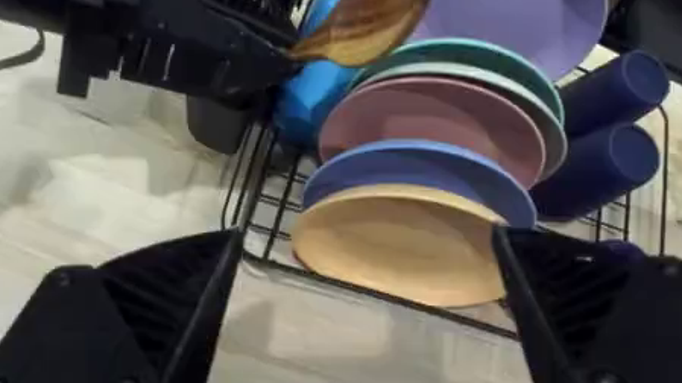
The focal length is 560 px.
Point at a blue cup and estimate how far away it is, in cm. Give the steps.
Location: (611, 164)
Edges: (577, 140), (608, 202)
Span in the image = sqrt((608 - 577)^2 + (202 - 140)^2) = 69 px
Real span: about 6.0 cm
Depth = focal length * real span / span in the image = 560 * 6.0 / 69 = 48.7 cm
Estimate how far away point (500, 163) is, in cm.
44.8
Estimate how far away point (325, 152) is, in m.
0.455
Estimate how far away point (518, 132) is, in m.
0.409
